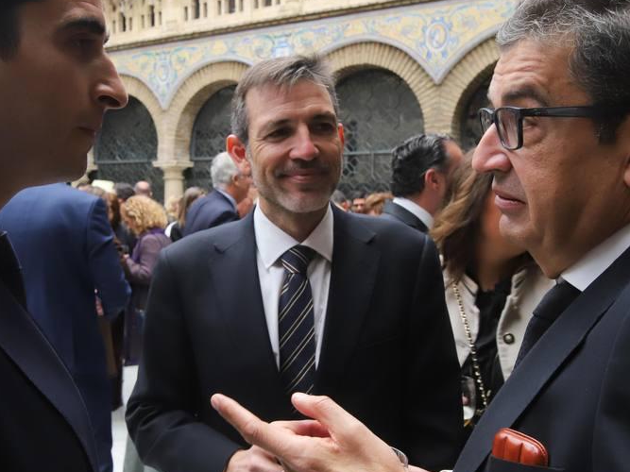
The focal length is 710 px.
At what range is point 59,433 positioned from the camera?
887 millimetres

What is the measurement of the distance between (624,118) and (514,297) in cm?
134

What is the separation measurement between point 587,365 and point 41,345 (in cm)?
78

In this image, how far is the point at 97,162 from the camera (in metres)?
13.1

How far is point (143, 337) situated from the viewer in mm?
2045

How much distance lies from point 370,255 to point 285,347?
370mm

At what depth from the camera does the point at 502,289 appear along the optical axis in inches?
106

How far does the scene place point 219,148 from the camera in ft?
38.6

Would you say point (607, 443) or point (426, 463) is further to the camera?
point (426, 463)

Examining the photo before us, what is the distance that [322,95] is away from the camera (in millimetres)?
2180

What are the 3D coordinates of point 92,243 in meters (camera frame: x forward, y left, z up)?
(3.62, 1.16, -0.04)

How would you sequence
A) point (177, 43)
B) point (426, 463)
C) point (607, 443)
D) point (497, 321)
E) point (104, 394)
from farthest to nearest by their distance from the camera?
point (177, 43) > point (104, 394) > point (497, 321) > point (426, 463) > point (607, 443)

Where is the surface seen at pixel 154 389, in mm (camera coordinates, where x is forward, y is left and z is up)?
(1995, 458, -437)

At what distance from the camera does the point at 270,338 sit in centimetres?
192

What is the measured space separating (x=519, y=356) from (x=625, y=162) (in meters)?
0.38

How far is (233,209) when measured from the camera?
4666 millimetres

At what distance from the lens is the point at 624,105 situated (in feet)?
3.75

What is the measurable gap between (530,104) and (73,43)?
0.73m

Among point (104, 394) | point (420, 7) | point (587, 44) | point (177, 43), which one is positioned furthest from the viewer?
point (177, 43)

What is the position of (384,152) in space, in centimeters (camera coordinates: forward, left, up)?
(1066, -102, 124)

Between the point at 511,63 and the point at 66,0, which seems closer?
the point at 66,0

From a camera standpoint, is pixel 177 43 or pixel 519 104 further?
pixel 177 43

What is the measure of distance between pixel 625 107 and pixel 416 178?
265cm
